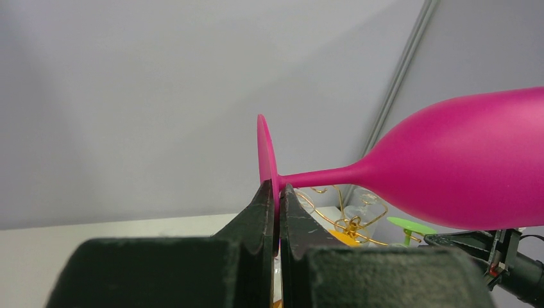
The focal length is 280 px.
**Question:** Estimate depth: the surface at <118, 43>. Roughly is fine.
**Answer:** 58 cm

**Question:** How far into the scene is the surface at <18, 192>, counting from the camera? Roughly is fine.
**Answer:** 62 cm

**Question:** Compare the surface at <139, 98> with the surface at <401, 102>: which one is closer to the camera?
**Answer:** the surface at <139, 98>

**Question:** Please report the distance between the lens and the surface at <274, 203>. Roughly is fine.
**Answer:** 11 cm

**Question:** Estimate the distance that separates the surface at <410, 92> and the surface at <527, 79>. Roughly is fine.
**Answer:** 32 cm

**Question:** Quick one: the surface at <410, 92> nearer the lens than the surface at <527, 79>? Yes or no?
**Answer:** no

